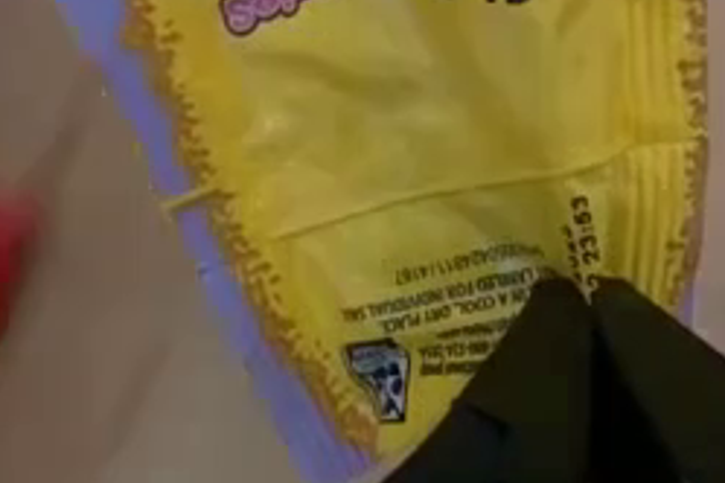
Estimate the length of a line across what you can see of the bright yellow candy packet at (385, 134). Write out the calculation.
True span ≈ 6.7 cm
Opposite edges: (178, 215), (704, 10)
Apparent span = sqrt((704 - 178)^2 + (215 - 10)^2) = 565 px
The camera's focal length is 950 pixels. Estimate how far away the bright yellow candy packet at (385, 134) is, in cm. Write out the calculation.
Distance from the camera = focal length * true span / apparent span = 950 * 6.7 / 565 = 11.3 cm
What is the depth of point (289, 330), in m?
0.114
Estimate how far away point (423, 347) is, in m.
0.111
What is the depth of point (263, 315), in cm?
11.5
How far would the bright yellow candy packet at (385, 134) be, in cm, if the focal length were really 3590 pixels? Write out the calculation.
Distance from the camera = focal length * true span / apparent span = 3590 * 6.7 / 565 = 42.6 cm
